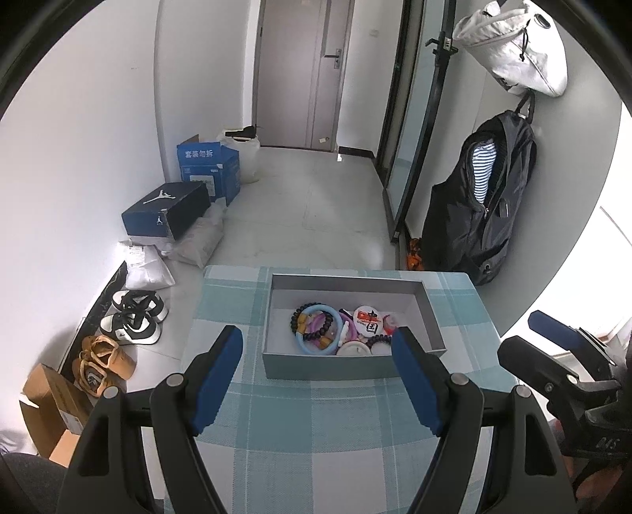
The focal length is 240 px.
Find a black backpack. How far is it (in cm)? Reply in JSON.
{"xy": [482, 206], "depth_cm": 39.7}
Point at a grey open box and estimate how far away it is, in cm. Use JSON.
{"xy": [348, 370], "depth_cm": 22.2}
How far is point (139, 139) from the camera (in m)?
0.73
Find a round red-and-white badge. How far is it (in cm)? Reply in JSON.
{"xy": [369, 318], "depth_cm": 29.5}
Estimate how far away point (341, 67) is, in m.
1.62
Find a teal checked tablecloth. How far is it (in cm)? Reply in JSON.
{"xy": [316, 427], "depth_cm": 20.4}
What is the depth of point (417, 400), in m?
0.08
